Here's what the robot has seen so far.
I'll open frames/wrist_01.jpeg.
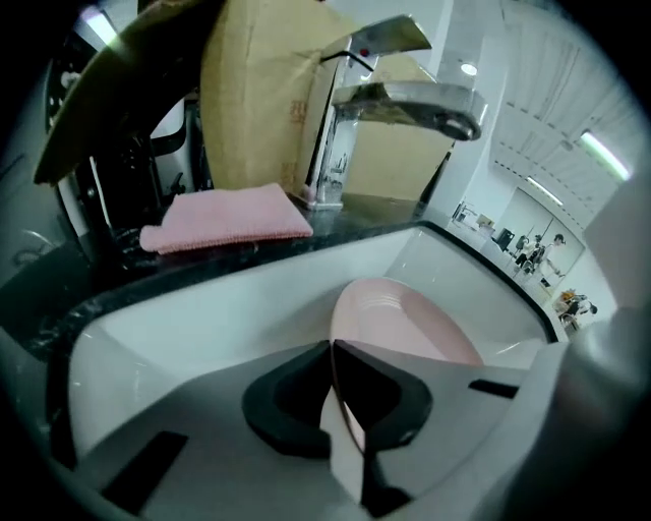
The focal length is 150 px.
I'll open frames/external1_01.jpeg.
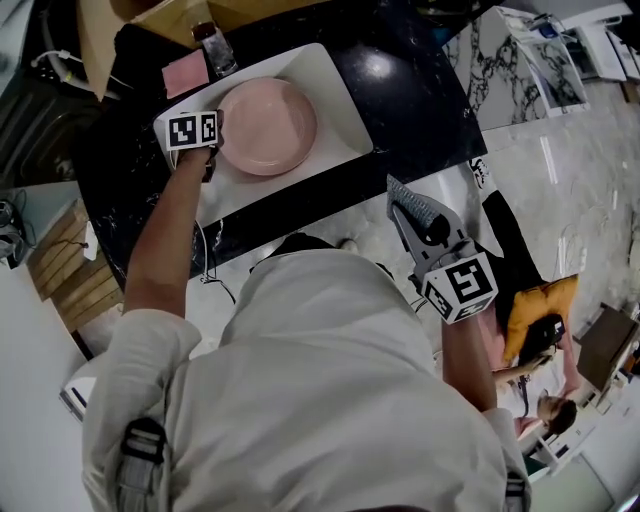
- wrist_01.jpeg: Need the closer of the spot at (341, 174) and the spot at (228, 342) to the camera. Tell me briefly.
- The spot at (228, 342), it seems.
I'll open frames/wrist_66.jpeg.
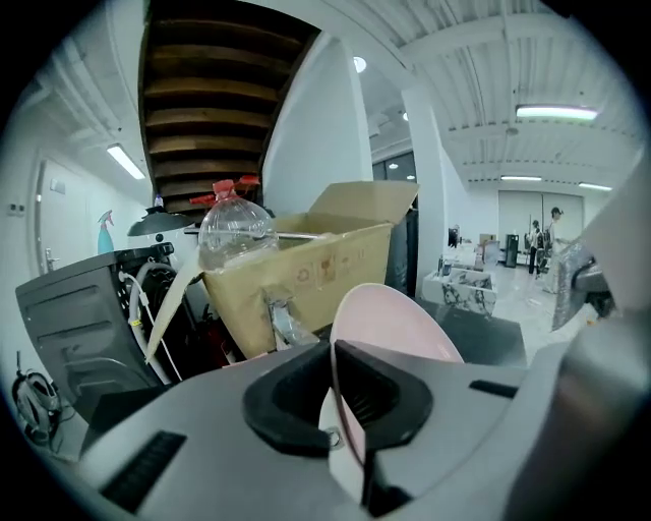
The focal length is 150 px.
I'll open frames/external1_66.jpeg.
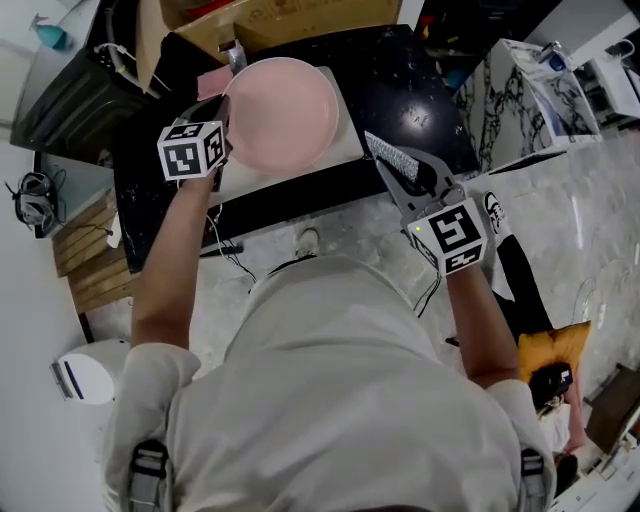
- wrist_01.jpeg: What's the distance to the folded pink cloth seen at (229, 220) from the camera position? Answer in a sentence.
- That's 9.1 centimetres.
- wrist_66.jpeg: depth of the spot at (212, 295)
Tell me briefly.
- Roughly 28.0 centimetres.
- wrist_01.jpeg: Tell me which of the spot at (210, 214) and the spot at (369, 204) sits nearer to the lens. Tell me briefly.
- The spot at (210, 214), I think.
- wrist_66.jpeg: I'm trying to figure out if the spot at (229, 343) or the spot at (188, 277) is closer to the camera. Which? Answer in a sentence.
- The spot at (188, 277) is closer.
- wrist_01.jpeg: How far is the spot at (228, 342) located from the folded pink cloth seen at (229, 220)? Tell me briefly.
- 10.1 centimetres
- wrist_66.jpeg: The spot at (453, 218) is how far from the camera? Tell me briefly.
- Depth: 440.2 centimetres.
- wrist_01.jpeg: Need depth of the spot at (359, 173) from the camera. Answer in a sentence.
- It's roughly 23.7 centimetres from the lens.
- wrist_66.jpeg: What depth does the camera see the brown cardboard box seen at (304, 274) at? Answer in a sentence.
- It's 34.9 centimetres away.
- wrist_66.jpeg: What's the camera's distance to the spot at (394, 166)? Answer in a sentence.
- I'd say 481.0 centimetres.
